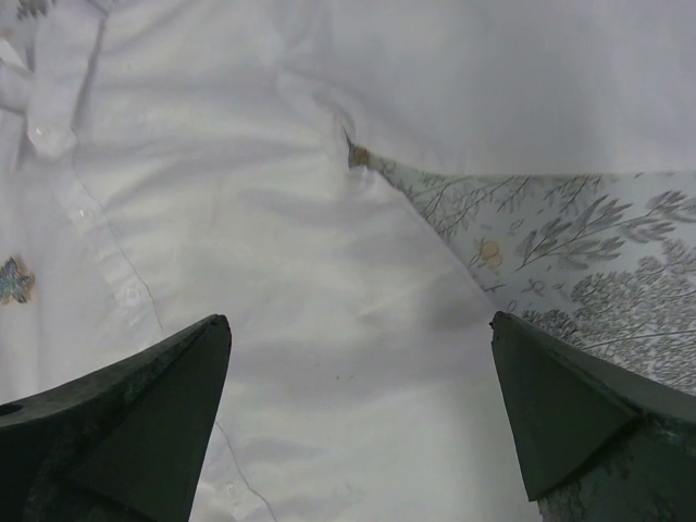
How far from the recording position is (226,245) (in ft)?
1.113

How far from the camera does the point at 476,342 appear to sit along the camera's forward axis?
0.952 ft

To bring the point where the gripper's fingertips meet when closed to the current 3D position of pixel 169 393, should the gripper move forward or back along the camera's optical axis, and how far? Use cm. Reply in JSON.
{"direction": "back", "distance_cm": 4.5}

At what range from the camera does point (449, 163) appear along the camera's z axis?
299mm

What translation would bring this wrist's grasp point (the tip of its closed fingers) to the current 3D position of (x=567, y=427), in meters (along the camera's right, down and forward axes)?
(0.041, 0.014, -0.055)

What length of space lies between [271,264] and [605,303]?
21.4 cm

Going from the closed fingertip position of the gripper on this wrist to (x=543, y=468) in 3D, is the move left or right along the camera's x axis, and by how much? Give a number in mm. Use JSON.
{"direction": "right", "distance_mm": 42}

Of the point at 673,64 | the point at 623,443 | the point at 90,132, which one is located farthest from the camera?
the point at 90,132

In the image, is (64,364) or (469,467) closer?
(469,467)

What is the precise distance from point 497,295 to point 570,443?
0.203 meters

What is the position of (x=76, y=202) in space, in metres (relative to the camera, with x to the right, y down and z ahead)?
(-0.227, -0.049, 0.399)

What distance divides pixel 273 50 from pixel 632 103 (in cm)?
23.5

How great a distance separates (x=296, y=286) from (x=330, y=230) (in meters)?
0.046

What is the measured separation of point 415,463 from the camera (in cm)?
30.1

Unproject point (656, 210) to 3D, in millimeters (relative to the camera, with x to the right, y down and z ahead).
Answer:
(176, -29, 261)

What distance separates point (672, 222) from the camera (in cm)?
25.8

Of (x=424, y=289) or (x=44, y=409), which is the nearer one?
(x=44, y=409)

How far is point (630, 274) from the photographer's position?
0.265 meters

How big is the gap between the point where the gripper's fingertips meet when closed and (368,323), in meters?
0.166

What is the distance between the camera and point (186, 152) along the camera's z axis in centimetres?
35.9

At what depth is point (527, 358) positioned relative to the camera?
11.6cm

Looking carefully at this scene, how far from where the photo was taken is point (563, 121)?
0.911ft

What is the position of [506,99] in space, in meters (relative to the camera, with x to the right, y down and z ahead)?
(0.098, -0.100, 0.289)

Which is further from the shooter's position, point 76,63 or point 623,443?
point 76,63

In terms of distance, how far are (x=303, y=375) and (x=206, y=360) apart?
0.200 m

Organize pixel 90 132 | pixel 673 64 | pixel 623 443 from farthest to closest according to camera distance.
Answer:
1. pixel 90 132
2. pixel 673 64
3. pixel 623 443

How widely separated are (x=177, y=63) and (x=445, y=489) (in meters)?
0.364
